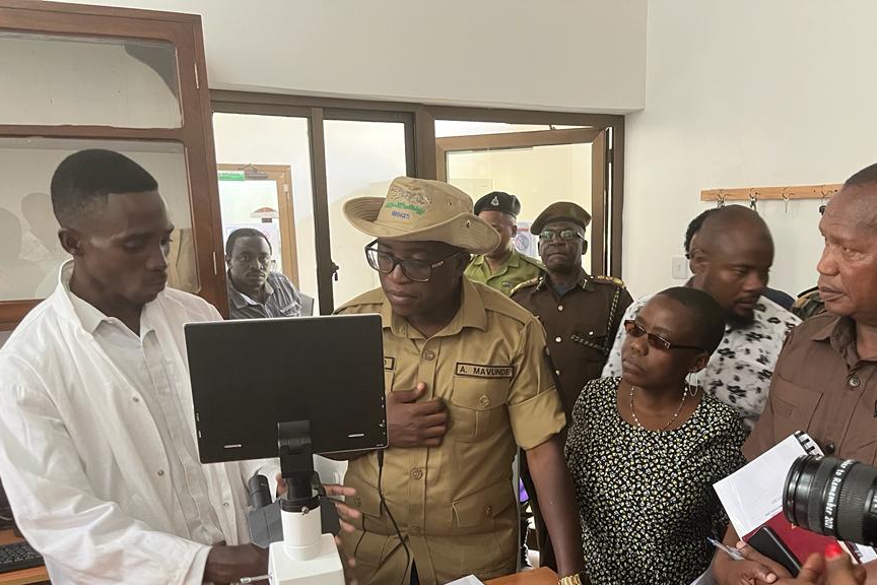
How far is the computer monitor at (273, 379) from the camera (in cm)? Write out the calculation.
Endpoints: (190, 388), (385, 388)
True span ~ 23.3 cm
Apparent span = 385 - 190 = 195 px
Focal length ~ 750 px
Distance from the camera = focal length * true span / apparent span = 750 * 23.3 / 195 = 89.6 cm
